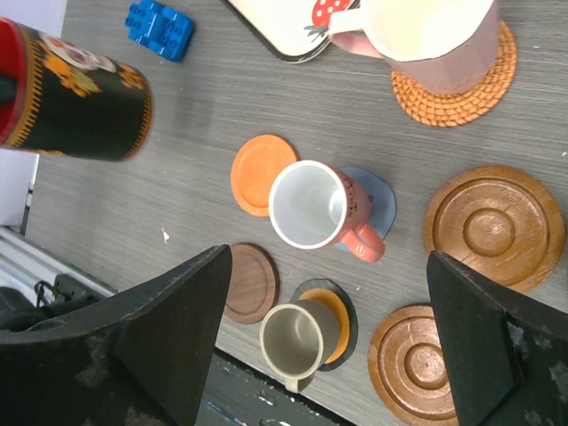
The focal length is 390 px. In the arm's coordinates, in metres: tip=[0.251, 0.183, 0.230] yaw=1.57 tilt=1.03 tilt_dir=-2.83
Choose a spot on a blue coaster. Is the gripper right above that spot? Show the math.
Blue coaster: at (379, 192)
Spot straight below the gripper: (439, 249)
Gap right in the picture ~ -0.054 m
Gap up in the picture ~ 0.053 m
Picture right, in the arm's axes = (cos(yaw), sin(yaw)) = (cos(1.57), sin(1.57)) = (0.001, 1.000)
Picture up, in the arm's axes = (-sin(yaw), cos(yaw)) = (-1.000, 0.001)
Move = gap right * picture right + gap up * picture up = -0.054 * (0.001, 1.000) + 0.053 * (-1.000, 0.001) = (-0.053, -0.054) m
New position = tip + move = (0.251, 0.183) + (-0.053, -0.054) = (0.198, 0.129) m
Length of the move = sqrt((-0.053)**2 + (-0.054)**2) = 0.076 m
Lined up (within 0.02 m)? 0.076 >= 0.02, so no
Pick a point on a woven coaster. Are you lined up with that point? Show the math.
Woven coaster: at (437, 110)
Spot straight below the gripper: (439, 249)
Gap right in the picture ~ 0.002 m
Gap up in the picture ~ 0.122 m
Picture right, in the arm's axes = (cos(yaw), sin(yaw)) = (cos(1.57), sin(1.57)) = (0.001, 1.000)
Picture up, in the arm's axes = (-sin(yaw), cos(yaw)) = (-1.000, 0.001)
Move = gap right * picture right + gap up * picture up = 0.002 * (0.001, 1.000) + 0.122 * (-1.000, 0.001) = (-0.122, 0.002) m
New position = tip + move = (0.251, 0.183) + (-0.122, 0.002) = (0.129, 0.185) m
Length of the move = sqrt((-0.122)**2 + 0.002**2) = 0.122 m
Lined up (within 0.02 m)? 0.122 >= 0.02, so no
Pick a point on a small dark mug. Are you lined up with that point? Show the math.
Small dark mug: at (77, 114)
Spot straight below the gripper: (439, 249)
Gap right in the picture ~ -0.268 m
Gap up in the picture ~ 0.112 m
Picture right, in the arm's axes = (cos(yaw), sin(yaw)) = (cos(1.57), sin(1.57)) = (0.001, 1.000)
Picture up, in the arm's axes = (-sin(yaw), cos(yaw)) = (-1.000, 0.001)
Move = gap right * picture right + gap up * picture up = -0.268 * (0.001, 1.000) + 0.112 * (-1.000, 0.001) = (-0.112, -0.268) m
New position = tip + move = (0.251, 0.183) + (-0.112, -0.268) = (0.139, -0.085) m
Length of the move = sqrt((-0.112)**2 + (-0.268)**2) = 0.290 m
Lined up (within 0.02 m)? 0.290 >= 0.02, so no
